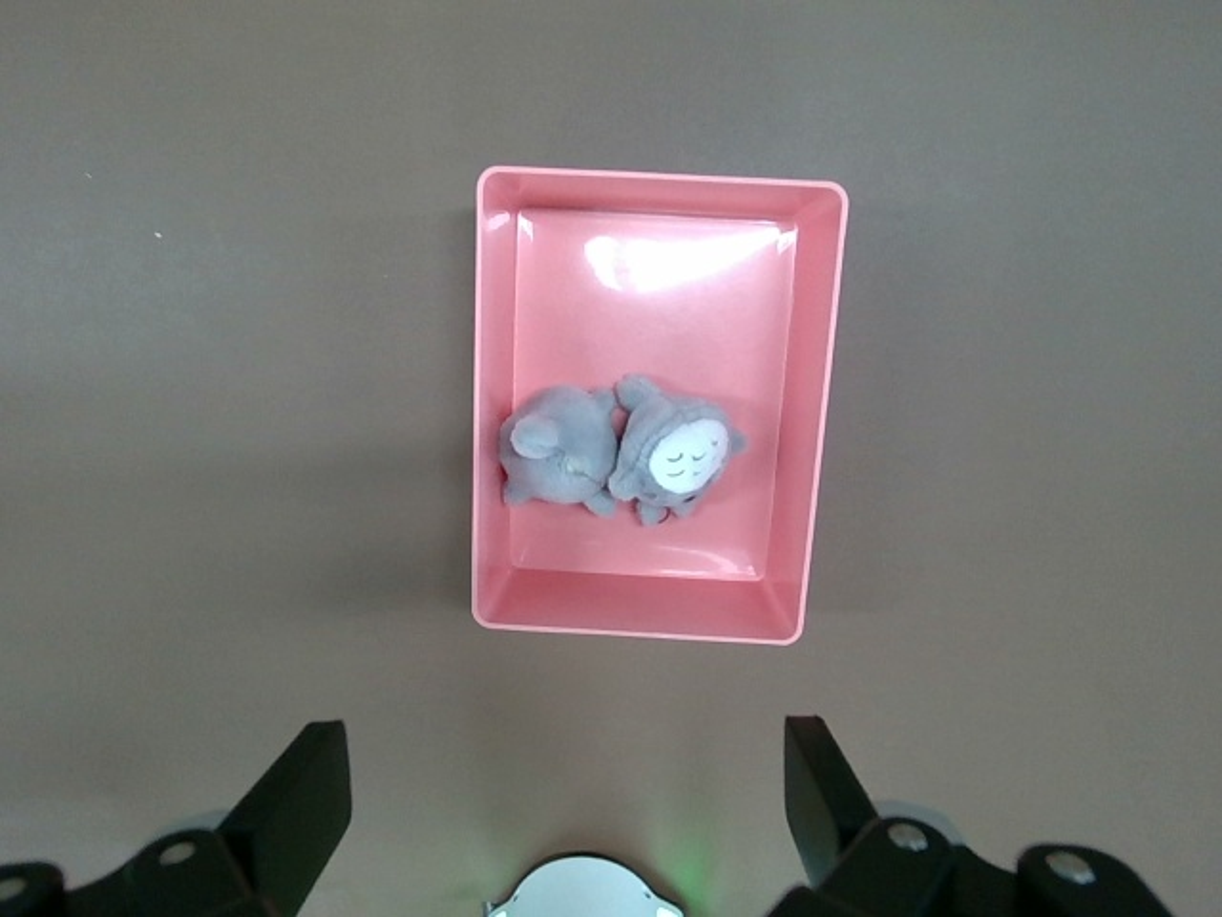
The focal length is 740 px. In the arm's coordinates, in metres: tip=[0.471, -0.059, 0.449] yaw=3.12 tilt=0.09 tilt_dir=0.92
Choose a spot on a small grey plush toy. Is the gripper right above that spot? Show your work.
Small grey plush toy: at (558, 440)
Where the gripper would land: (625, 439)
Gap right in the picture ~ -0.047 m
Gap up in the picture ~ 0.003 m
Picture right, in the arm's axes = (cos(yaw), sin(yaw)) = (cos(3.12), sin(3.12)) = (-1.000, 0.022)
Picture up, in the arm's axes = (-sin(yaw), cos(yaw)) = (-0.022, -1.000)
Move = gap right * picture right + gap up * picture up = -0.047 * (-1.000, 0.022) + 0.003 * (-0.022, -1.000) = (0.047, -0.004) m
Goal = tip + move = (0.471, -0.059) + (0.047, -0.004) = (0.518, -0.063) m
Length of the move = sqrt(0.047**2 + (-0.004)**2) = 0.047 m
Lined up (within 0.02 m)? 0.047 >= 0.02, so no
